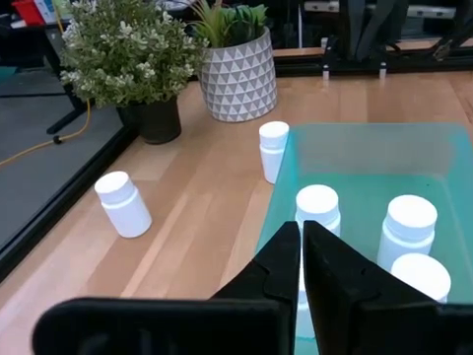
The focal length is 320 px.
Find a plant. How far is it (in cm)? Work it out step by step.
Location: (131, 53)
Endpoints: (64, 50), (202, 56)
Size in the image = √((202 - 64)² + (56 - 50)²) = 138 px
Physical size ≈ 17.9 cm
Distance from the camera = focal length · physical size / size in the image = 320 · 17.9 / 138 = 41.5 cm
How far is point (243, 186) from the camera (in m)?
0.42
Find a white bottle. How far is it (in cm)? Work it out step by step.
Location: (115, 188)
Endpoints: (108, 173), (139, 235)
Size in the image = √((139 - 108)² + (235 - 173)²) = 69 px
Physical size ≈ 7.8 cm
Distance from the camera = focal length · physical size / size in the image = 320 · 7.8 / 69 = 36.2 cm
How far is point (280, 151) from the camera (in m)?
0.38
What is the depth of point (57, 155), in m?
2.47
